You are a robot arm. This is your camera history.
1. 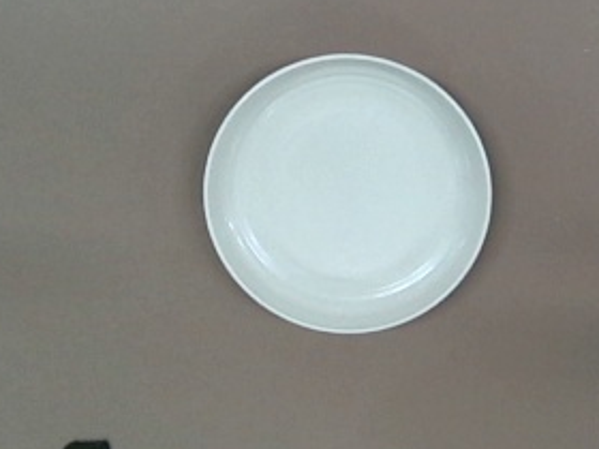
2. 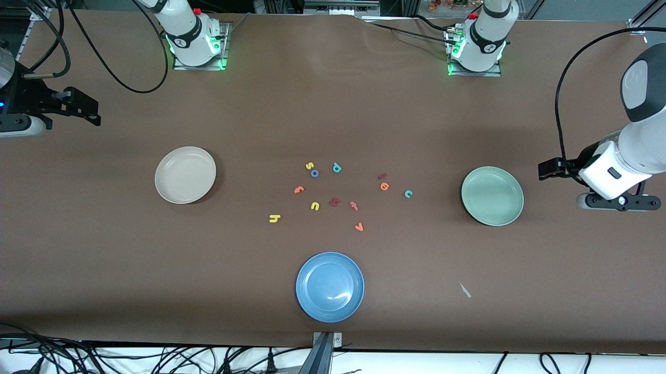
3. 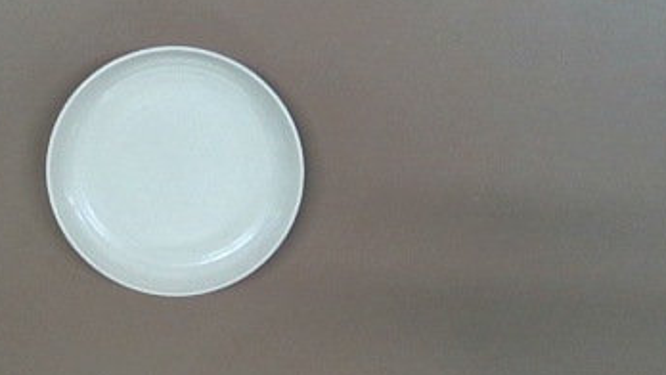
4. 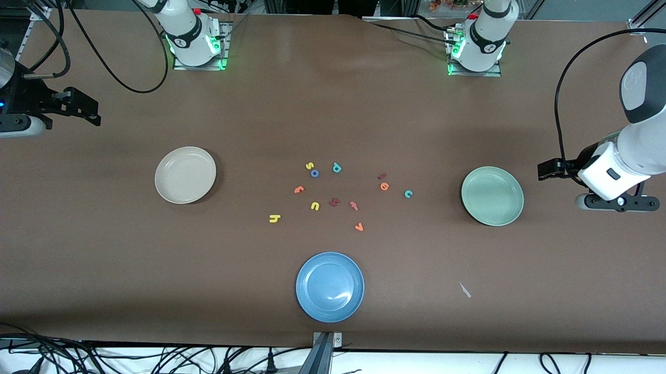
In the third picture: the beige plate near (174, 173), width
201 millimeters.
